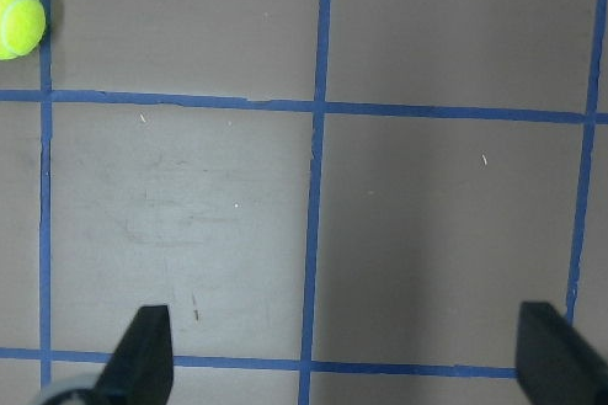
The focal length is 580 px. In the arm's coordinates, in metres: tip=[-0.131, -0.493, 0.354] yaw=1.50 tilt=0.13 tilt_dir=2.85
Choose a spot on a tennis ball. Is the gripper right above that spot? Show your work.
Tennis ball: pixel (0, 15)
Spot straight below the gripper: (313, 188)
Error right in the image ≈ -0.239 m
Error up in the image ≈ 0.142 m
Image right, in the arm's axes = (cos(yaw), sin(yaw)) = (cos(1.50), sin(1.50)) = (0.071, 0.997)
Image up, in the arm's axes = (-sin(yaw), cos(yaw)) = (-0.997, 0.071)
Move = error right × image right + error up × image up = -0.239 × (0.071, 0.997) + 0.142 × (-0.997, 0.071) = (-0.159, -0.228) m
Target = tip + move = (-0.131, -0.493) + (-0.159, -0.228) = (-0.290, -0.721) m
Length of the move = √((-0.159)² + (-0.228)²) = 0.278 m
Lined up (within 0.02 m)? 0.278 ≥ 0.02, so no
